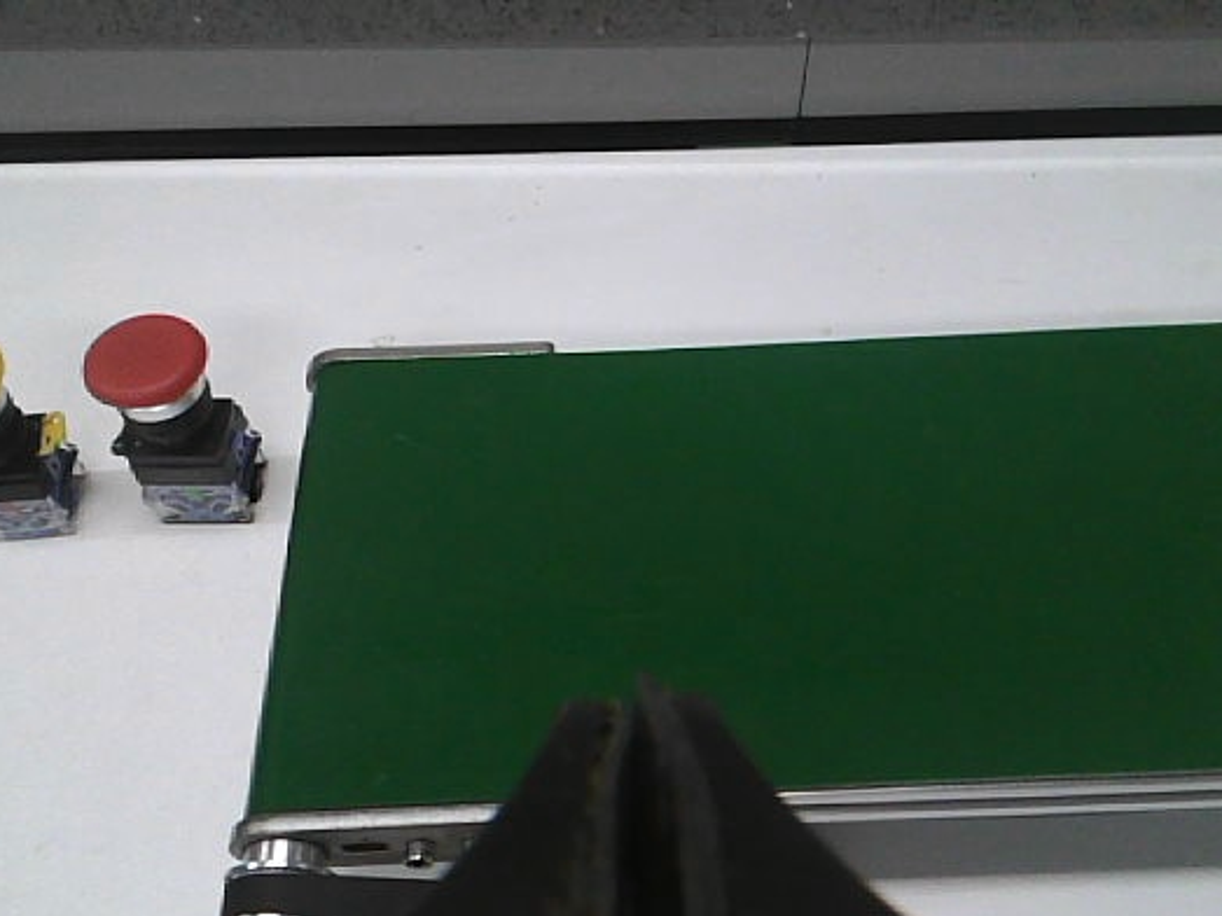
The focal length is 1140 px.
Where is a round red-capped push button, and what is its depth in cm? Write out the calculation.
Location: (148, 361)
Edge pixels: (85, 361), (206, 361)
Size in pixels = 206 - 85 = 121 px
Real size ~ 3.7 cm
Distance = focal length * real size / size in pixels = 1140 * 3.7 / 121 = 34.9 cm
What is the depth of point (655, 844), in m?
0.102
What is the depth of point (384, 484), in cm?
34.3
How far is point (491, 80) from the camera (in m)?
0.510
